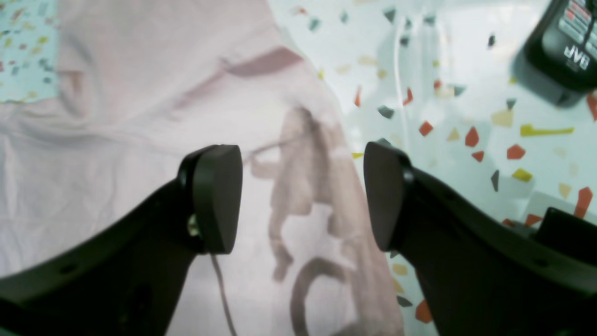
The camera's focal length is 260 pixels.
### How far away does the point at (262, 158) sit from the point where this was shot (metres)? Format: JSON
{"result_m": 0.206}

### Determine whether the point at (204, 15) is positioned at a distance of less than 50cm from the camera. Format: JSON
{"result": true}

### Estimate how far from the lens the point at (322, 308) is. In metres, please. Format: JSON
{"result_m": 0.186}

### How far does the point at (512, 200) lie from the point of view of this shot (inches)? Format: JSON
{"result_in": 6.4}

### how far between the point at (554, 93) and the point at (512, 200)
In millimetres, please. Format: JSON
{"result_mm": 76}

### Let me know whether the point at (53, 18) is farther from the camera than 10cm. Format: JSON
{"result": true}

